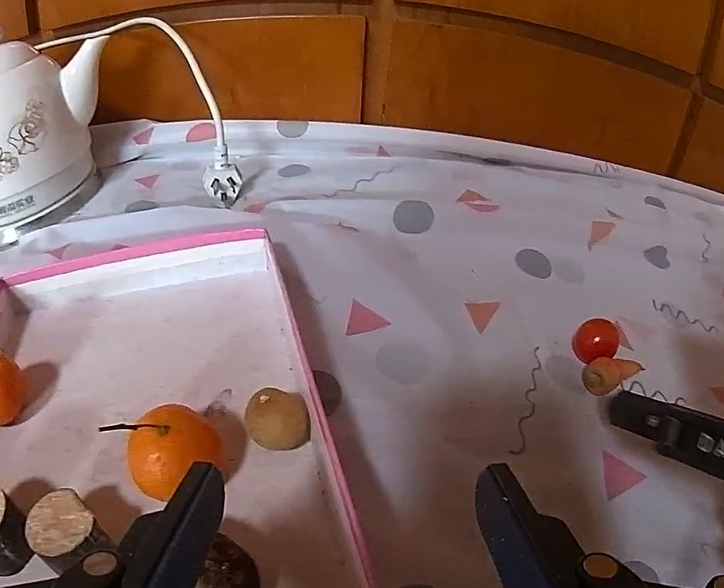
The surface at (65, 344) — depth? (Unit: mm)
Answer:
It's about 237mm away.
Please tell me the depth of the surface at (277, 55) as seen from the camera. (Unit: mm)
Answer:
Estimated at 428mm.
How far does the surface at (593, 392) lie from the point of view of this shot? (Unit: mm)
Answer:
Close to 247mm.
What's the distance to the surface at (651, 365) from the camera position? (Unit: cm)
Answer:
Roughly 27.4cm.
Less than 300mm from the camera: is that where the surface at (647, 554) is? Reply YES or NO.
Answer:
YES.
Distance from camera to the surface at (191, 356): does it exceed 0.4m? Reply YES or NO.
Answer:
NO.
